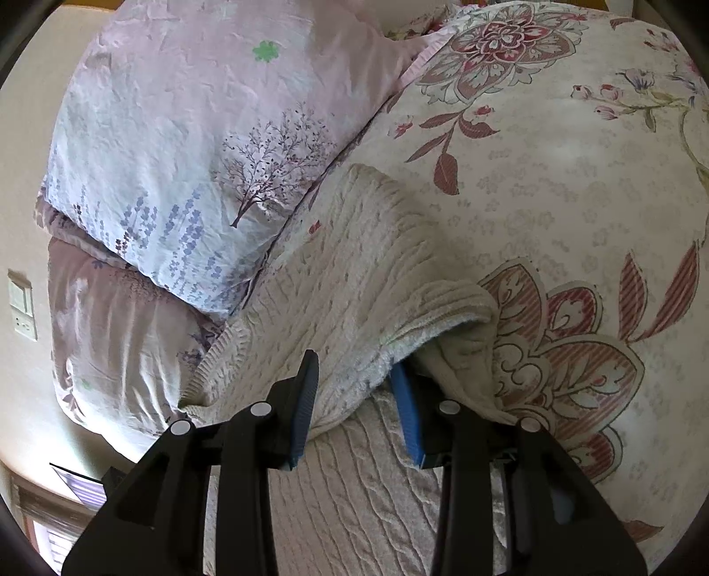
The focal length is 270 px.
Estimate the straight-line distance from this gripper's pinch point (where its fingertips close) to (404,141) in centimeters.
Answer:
16.9

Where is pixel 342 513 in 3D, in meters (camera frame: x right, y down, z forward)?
(-0.006, 0.115, 0.104)

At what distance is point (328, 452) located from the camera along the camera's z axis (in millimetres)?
130

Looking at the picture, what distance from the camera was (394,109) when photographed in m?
0.22

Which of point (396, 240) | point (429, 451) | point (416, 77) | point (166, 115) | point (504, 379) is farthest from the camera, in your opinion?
point (416, 77)

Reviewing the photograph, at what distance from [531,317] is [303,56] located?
25.6cm

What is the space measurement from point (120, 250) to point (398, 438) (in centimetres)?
35.9

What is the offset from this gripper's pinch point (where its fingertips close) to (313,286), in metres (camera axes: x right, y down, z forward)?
(-0.030, -0.038, 0.064)

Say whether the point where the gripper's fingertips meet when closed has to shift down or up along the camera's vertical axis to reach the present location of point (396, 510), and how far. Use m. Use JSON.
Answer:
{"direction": "down", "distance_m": 0.057}

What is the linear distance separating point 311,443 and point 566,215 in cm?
17.7

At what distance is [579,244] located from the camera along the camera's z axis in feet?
0.26

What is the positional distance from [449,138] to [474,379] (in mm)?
150

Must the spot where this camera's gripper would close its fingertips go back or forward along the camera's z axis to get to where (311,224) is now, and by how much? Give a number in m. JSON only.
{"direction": "forward", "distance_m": 0.121}

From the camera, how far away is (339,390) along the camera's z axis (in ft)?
0.41

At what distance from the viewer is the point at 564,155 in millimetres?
91

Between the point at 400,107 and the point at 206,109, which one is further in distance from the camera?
the point at 400,107

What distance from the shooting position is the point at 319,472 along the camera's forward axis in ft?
0.42

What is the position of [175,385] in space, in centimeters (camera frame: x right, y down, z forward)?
(-25.0, 13.6, 30.6)

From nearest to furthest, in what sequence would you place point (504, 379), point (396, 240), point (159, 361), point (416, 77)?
point (504, 379), point (396, 240), point (416, 77), point (159, 361)

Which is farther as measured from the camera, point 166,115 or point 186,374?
point 186,374

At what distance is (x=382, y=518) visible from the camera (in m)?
0.09

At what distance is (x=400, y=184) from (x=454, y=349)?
12.4 centimetres

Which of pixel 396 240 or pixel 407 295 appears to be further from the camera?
pixel 396 240

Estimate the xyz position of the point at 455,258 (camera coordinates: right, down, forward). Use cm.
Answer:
(4.6, -1.4, 11.9)

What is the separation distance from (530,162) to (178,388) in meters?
0.44

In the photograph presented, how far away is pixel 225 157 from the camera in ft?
0.70

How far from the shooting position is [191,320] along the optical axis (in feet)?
1.06
